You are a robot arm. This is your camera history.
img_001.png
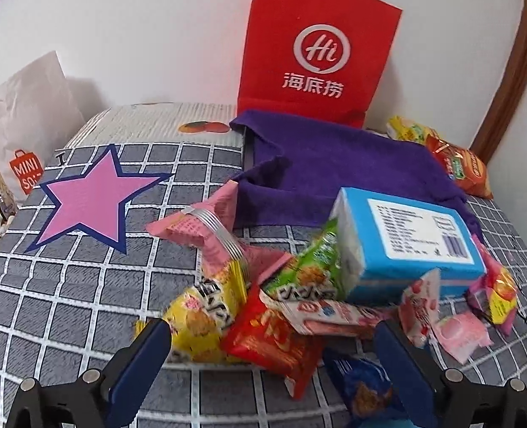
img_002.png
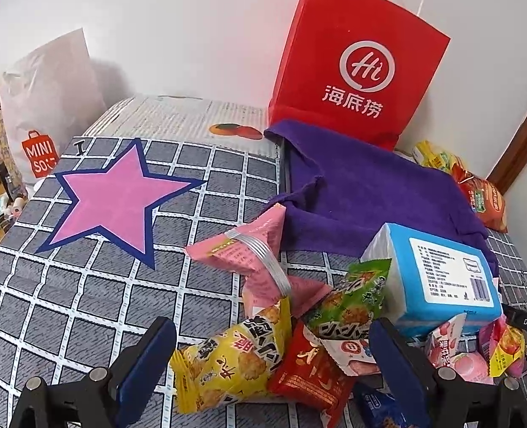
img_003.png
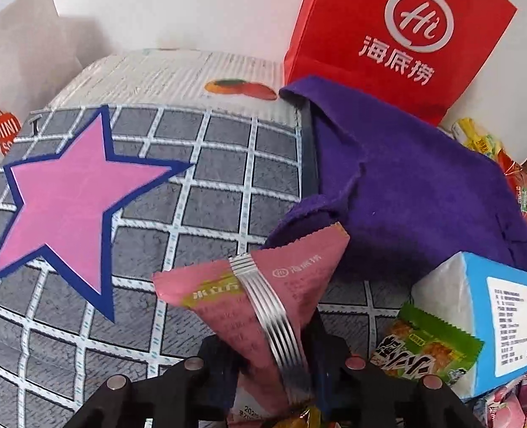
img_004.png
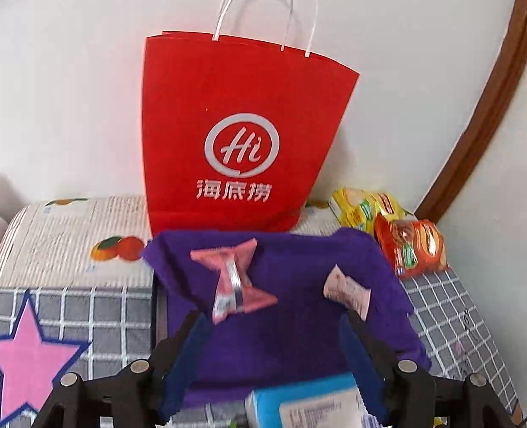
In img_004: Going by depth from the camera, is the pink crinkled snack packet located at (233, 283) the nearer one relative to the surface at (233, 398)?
No
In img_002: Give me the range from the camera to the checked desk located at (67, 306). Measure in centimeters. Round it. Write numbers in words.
Fifteen centimetres
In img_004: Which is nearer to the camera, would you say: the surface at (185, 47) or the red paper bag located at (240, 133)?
The surface at (185, 47)
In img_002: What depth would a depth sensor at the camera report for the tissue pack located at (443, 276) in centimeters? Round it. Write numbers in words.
Eighteen centimetres
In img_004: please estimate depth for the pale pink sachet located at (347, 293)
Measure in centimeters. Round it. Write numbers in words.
Thirty-three centimetres
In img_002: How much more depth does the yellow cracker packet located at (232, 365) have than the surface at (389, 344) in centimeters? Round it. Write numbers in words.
Four centimetres
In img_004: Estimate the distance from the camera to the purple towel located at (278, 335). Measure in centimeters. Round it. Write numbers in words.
Twenty-eight centimetres
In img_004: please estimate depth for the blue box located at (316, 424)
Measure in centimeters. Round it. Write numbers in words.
Seventeen centimetres
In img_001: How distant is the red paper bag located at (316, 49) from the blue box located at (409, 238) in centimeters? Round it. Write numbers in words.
Thirty-one centimetres
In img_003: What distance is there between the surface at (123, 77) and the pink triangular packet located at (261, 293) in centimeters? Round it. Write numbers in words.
Thirty-two centimetres
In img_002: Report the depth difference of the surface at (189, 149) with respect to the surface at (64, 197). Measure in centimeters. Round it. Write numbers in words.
Nine centimetres
